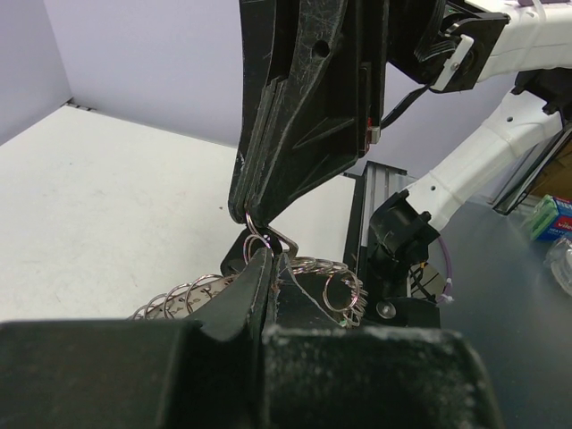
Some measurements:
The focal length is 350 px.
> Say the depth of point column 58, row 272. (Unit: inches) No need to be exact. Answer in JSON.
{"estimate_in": 20}
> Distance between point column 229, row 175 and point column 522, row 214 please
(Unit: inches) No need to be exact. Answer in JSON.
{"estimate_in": 25}
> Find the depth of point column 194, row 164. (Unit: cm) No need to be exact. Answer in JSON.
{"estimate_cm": 73}
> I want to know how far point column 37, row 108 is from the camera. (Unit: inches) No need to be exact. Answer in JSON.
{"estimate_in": 30}
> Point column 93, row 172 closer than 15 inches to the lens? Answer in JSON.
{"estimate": false}
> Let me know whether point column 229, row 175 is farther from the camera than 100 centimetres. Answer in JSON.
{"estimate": false}
